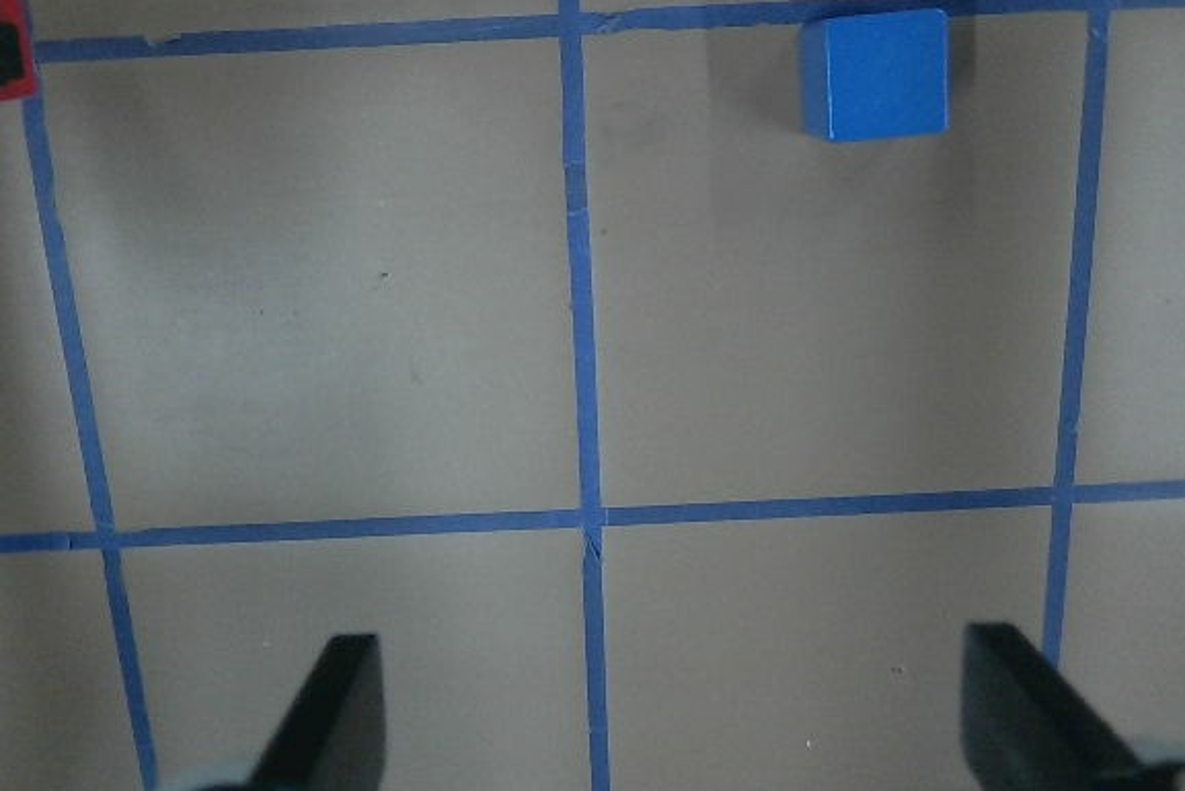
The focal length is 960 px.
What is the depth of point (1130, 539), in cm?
48.9
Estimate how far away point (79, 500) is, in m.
0.480
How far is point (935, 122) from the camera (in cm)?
38.9
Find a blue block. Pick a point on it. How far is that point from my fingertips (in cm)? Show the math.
Where the fingertips would meet: pixel (665, 650), depth ≈ 16.0 cm
Blue block: pixel (871, 68), depth ≈ 38.5 cm
Ahead = object depth - fingertip depth = 38.5 - 16.0 = 22.5 cm
Right of the fingertips ≈ 9.9 cm
Down from the fingertips ≈ -15.3 cm
Straight-line distance = √(ahead² + right² + down²) = √(22.5² + 9.9² + (-15.3)²) = 29.0 cm
